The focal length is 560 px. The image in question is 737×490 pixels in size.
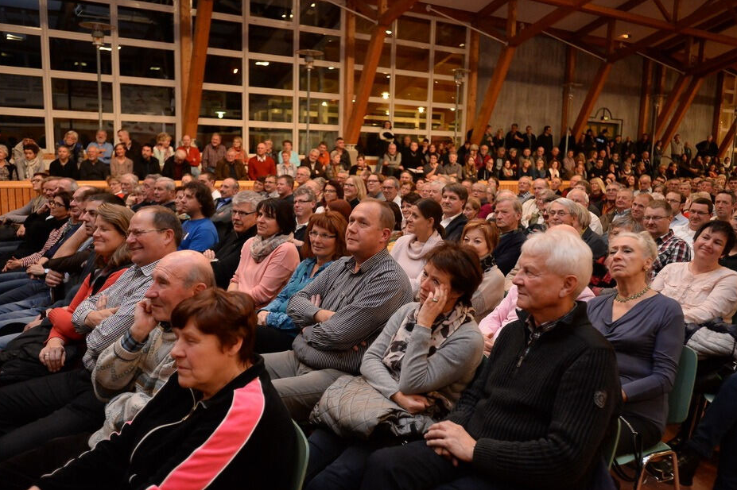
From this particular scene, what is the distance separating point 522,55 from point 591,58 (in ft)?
8.34

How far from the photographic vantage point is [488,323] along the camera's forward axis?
114 inches

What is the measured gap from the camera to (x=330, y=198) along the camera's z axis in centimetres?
594

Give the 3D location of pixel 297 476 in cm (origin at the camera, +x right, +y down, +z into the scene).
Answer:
(-18, 61, 145)

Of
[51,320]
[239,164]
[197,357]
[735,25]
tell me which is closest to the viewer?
[197,357]

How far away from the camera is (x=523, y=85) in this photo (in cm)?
1560

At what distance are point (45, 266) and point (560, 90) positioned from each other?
605 inches

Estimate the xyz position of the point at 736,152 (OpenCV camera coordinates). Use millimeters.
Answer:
(13119, -3314, 20017)

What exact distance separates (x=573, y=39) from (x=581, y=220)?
1325cm

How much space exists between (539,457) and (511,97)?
15173 millimetres

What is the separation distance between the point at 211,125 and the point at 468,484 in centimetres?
1131

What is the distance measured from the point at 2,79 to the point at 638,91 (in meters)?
16.9

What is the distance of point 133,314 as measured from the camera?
2287mm

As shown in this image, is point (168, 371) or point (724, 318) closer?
point (168, 371)

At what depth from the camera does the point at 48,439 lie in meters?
2.00

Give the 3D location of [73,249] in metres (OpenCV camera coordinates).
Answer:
(-2.06, 0.03, 3.90)

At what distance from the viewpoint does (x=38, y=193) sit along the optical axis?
664cm

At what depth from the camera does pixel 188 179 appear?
7.36 meters

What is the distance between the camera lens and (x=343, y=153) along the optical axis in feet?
37.8

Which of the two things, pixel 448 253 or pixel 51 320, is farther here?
pixel 51 320

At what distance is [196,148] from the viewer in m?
10.4

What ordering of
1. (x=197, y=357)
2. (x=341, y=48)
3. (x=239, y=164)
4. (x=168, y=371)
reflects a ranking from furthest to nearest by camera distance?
1. (x=341, y=48)
2. (x=239, y=164)
3. (x=168, y=371)
4. (x=197, y=357)

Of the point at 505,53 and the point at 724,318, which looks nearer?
the point at 724,318
